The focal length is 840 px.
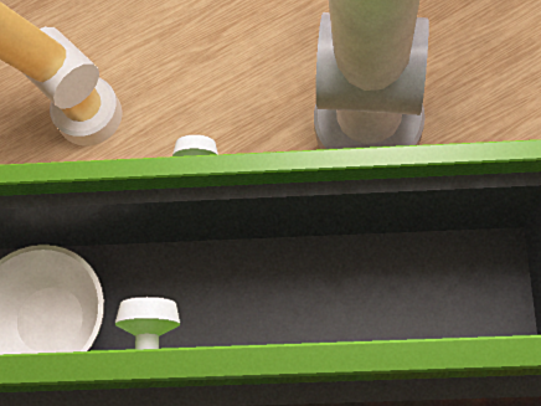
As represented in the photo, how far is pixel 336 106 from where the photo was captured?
792 millimetres

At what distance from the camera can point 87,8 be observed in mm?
1021

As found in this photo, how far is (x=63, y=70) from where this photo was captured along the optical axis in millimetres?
827

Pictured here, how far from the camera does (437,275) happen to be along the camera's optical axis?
525 mm

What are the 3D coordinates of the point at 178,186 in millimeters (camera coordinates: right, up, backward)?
(-52, 9, -475)

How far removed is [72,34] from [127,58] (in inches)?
3.04

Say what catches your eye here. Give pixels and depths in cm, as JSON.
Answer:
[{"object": "bowl", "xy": [36, 304], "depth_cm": 53.7}]

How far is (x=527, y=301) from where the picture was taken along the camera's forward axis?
20.27 inches

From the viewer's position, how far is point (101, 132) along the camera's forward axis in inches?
36.83

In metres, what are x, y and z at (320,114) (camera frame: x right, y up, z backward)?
(0.054, 0.095, -0.909)

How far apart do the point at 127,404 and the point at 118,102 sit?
0.663m

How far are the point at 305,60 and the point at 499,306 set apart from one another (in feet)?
1.706

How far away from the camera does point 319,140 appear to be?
0.910m

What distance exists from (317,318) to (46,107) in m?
0.570

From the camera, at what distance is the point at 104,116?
931 millimetres
